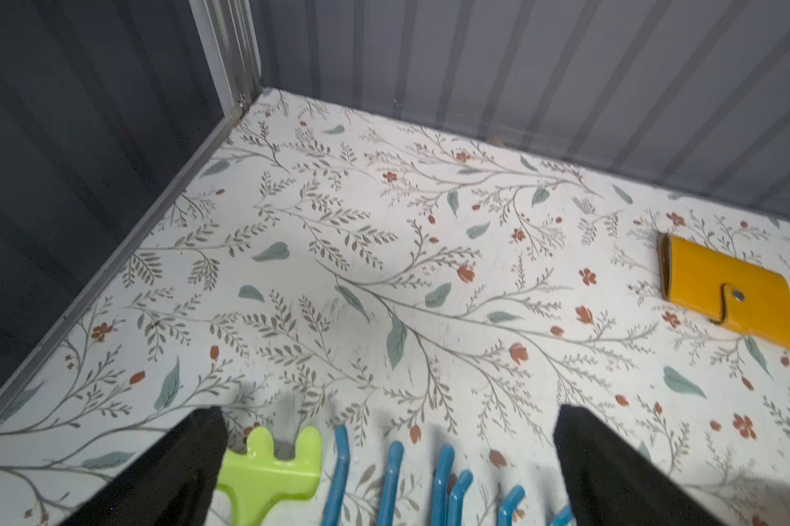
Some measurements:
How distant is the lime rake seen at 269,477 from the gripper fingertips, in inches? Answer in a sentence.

The gap between the jaw tips and the lime rake seen at 269,477 is about 6 in.

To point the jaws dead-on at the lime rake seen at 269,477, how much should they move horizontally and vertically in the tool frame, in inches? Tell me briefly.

Move 3 in left and 5 in down.

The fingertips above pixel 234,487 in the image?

Yes.

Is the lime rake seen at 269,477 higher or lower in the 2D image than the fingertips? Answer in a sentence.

The lime rake seen at 269,477 is lower in the 2D image.

